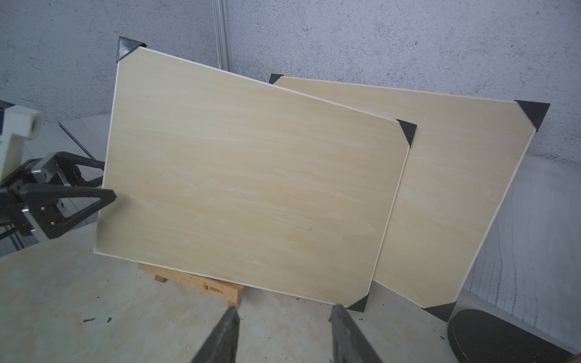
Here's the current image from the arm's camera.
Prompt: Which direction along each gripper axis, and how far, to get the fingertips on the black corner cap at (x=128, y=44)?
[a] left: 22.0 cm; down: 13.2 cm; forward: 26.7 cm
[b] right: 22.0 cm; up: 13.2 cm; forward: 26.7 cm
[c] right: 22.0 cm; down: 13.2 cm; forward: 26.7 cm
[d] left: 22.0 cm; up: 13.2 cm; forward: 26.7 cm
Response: d

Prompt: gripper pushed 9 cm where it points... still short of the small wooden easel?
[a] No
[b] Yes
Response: b

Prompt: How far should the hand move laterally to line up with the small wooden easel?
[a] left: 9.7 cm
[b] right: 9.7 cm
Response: a

